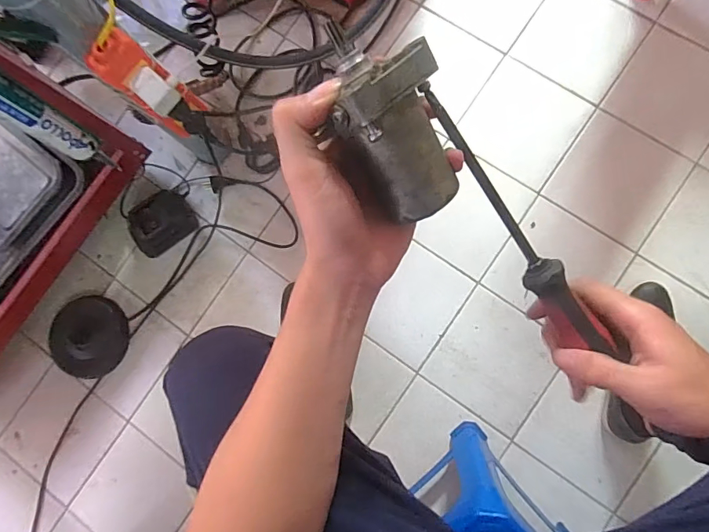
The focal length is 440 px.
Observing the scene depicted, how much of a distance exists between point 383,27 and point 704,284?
2.473 feet

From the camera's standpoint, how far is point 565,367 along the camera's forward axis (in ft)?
0.962

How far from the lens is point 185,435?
0.352m

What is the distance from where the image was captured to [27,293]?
82.5cm

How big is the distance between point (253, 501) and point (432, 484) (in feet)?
1.913

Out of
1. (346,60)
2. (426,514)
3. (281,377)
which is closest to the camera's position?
(346,60)

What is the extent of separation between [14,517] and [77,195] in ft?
1.984

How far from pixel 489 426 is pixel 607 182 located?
19.09 inches

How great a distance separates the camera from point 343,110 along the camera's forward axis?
8.78 inches

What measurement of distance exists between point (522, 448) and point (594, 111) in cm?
62.2

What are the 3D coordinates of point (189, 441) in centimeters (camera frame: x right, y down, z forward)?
(-13.1, 14.0, 35.3)

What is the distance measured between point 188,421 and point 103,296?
62.4 cm

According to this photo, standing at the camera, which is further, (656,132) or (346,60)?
(656,132)

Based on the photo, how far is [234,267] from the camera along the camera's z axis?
0.853m

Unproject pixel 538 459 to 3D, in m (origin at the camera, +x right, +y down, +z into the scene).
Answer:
(0.321, 0.336, 0.753)

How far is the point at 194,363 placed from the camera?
1.256ft

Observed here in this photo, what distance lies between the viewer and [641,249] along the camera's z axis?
75.9 centimetres

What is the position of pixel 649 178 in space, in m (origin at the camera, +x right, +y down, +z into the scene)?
(0.530, -0.156, 0.771)

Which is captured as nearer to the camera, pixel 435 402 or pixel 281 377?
pixel 281 377

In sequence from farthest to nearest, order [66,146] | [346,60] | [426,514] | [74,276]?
[74,276], [66,146], [426,514], [346,60]

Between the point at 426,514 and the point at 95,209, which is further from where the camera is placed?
the point at 95,209

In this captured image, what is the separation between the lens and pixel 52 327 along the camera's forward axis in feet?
2.847

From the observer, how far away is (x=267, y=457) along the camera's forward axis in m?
0.283
